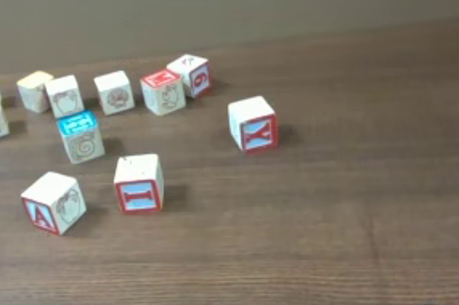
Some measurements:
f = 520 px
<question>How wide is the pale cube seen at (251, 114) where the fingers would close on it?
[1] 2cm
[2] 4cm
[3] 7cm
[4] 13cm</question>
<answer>[2]</answer>
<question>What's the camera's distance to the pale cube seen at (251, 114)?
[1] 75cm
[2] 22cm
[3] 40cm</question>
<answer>[3]</answer>
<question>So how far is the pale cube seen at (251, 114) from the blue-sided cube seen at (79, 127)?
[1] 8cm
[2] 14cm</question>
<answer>[2]</answer>
